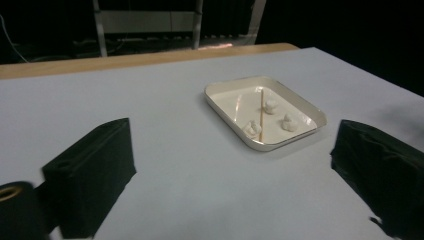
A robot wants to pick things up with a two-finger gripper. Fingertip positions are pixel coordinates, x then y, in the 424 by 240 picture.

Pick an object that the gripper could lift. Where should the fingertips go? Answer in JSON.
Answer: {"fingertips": [[254, 109], [284, 112]]}

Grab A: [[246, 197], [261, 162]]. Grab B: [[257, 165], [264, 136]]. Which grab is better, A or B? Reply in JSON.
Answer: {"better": "B", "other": "misses"}

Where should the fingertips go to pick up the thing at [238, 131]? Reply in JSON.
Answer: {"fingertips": [[245, 158], [253, 135]]}

